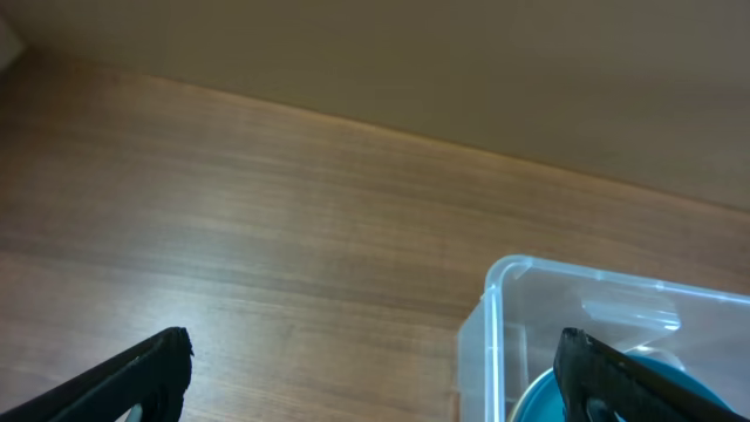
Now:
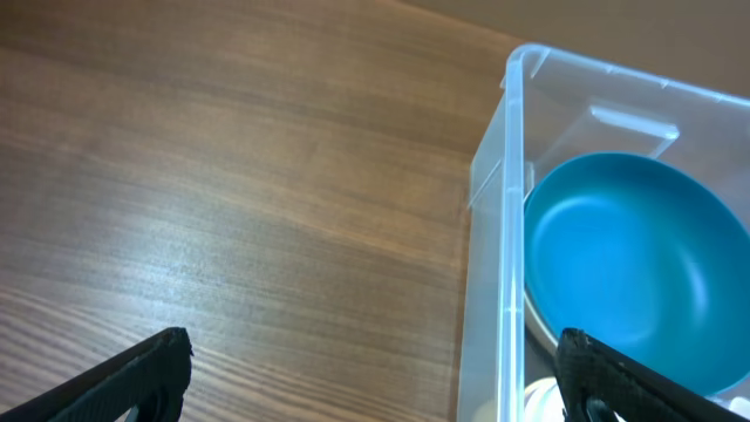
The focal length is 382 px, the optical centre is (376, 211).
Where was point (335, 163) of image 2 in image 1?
[313, 350]
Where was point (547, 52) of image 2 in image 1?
[529, 266]
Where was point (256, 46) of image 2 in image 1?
[226, 205]
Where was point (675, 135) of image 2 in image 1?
[676, 327]
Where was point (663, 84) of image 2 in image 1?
[660, 289]
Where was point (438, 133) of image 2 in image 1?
[422, 294]
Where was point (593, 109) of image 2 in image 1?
[584, 303]
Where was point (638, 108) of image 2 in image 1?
[633, 303]
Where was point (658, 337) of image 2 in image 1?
out of view
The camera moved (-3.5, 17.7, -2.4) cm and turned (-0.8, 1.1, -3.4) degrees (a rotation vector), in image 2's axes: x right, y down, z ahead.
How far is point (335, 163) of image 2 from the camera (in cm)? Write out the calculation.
Same point in image 1: (313, 350)
Lens distortion: small
Corrected for the turn = (313, 350) rotated by (0.8, -1.1, 3.4) degrees = (298, 340)
Parallax in y = 340 − 163 = 177 px
Pixels from centre = 340 − 211 = 129 px
Depth = (focal length × move down − pixels from centre × move ahead) / parallax = (382 × 17.7 − 129 × (-2.4)) / 177 = (6761.4 − (-309.6)) / 177 = 7071 / 177 = 39.9 cm
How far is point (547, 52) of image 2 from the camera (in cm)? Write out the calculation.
Same point in image 1: (529, 266)
Lens distortion: small
Corrected for the turn = (529, 266) rotated by (0.8, -1.1, 3.4) degrees = (517, 269)
Parallax in y = 269 − 52 = 217 px
Pixels from centre = 269 − 211 = 58 px
Depth = (focal length × move down − pixels from centre × move ahead) / parallax = (382 × 17.7 − 58 × (-2.4)) / 217 = (6761.4 − (-139.2)) / 217 = 6900.6 / 217 = 31.8 cm
